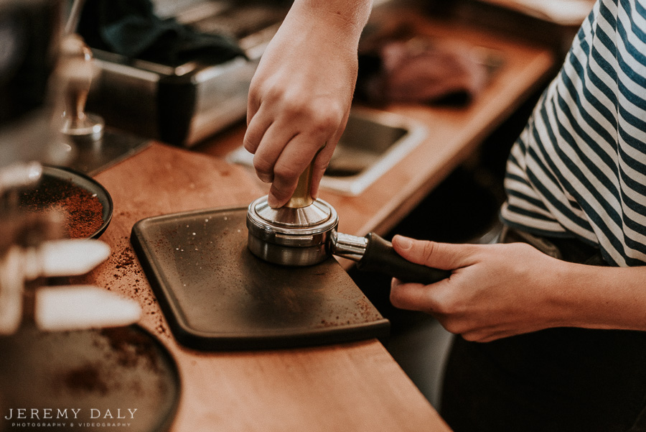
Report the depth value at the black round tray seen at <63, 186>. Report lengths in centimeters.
63.2 centimeters
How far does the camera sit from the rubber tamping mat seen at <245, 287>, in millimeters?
569 millimeters
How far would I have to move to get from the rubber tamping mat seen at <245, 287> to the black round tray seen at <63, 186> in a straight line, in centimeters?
17.5 centimeters
